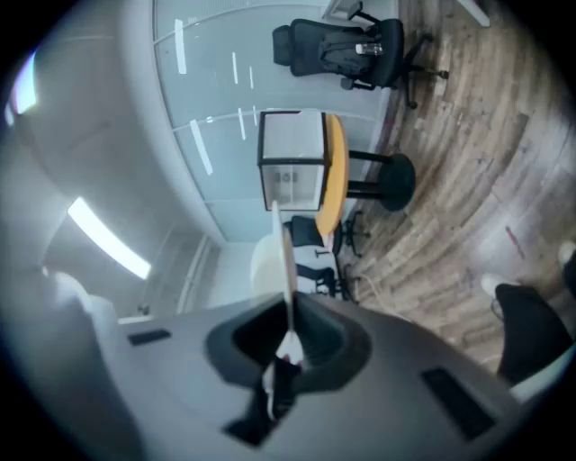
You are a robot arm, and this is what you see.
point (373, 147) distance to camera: 1.27 metres
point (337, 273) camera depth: 2.35 metres
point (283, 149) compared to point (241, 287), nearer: point (283, 149)
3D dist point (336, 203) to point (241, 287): 2.17 metres
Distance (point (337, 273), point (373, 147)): 2.06 metres
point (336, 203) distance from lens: 0.76 metres
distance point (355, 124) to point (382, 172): 0.57 metres
